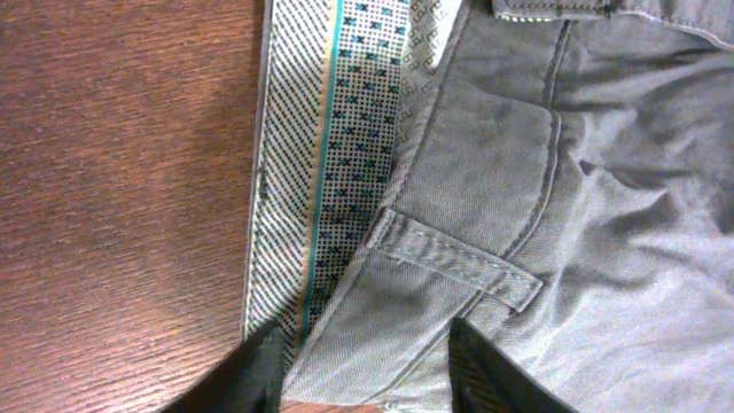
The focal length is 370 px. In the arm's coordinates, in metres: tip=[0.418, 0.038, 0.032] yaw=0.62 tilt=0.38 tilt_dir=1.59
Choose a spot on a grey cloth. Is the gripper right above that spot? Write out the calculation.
Grey cloth: pixel (598, 160)
Going straight down, the gripper lands at: (341, 287)
Gap right in the picture ≈ 0.101 m
Gap up in the picture ≈ 0.045 m
Picture right, in the arm's axes = (cos(yaw), sin(yaw)) = (cos(0.62), sin(0.62)) = (0.814, 0.581)
Picture up, in the arm's axes = (-sin(yaw), cos(yaw)) = (-0.581, 0.814)
Move = gap right · picture right + gap up · picture up = 0.101 · (0.814, 0.581) + 0.045 · (-0.581, 0.814) = (0.056, 0.095) m
New position = tip + move = (0.418, 0.038) + (0.056, 0.095) = (0.474, 0.133) m
Distance to move = √(0.056² + 0.095²) = 0.110 m
Lined up (within 0.02 m)? 0.110 ≥ 0.02, so no
